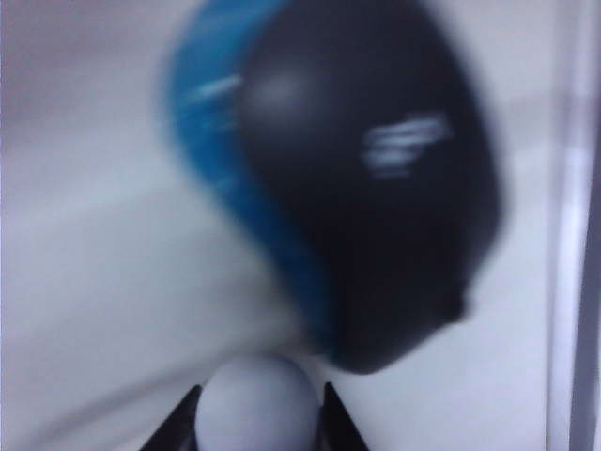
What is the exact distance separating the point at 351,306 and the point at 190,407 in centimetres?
3.8

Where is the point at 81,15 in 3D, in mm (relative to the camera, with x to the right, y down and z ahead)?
(-40, -37, 76)

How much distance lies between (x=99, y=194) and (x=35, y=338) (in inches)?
1.27

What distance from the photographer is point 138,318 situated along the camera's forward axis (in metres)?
0.095

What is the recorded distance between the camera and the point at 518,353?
16.0cm

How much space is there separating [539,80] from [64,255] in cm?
13.5

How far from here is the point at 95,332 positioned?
0.300 feet

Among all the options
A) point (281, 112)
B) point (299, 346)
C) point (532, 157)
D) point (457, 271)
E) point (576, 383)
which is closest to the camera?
point (281, 112)

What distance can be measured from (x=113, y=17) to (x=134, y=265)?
0.158 ft

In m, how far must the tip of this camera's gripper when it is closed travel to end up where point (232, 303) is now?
0.022

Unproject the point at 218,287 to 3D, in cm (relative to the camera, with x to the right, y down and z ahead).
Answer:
(-2.1, 1.5, 10.1)

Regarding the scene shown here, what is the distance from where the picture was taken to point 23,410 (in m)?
0.089

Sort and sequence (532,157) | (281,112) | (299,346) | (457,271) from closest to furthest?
(281,112)
(457,271)
(299,346)
(532,157)

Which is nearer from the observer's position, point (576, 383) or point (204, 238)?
point (204, 238)

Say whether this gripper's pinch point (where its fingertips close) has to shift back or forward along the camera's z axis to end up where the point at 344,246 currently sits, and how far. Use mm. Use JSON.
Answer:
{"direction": "back", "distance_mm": 20}

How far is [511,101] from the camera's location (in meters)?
0.126

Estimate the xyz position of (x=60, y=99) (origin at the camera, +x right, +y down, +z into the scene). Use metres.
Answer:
(-0.044, -0.023, 0.078)

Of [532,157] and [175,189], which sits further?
[532,157]

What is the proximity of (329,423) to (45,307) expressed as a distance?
61 mm

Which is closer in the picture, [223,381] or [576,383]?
[223,381]

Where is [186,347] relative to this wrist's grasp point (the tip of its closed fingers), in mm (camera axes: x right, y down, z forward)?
(-19, -8, 6)

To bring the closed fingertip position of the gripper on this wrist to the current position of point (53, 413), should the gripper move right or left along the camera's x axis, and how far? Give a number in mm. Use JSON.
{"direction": "left", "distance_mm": 45}

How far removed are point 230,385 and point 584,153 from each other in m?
0.129

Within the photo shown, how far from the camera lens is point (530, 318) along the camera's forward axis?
15.7cm

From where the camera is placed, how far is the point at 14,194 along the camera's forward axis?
7.9cm

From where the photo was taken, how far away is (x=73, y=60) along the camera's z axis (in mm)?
77

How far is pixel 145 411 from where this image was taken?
101 mm
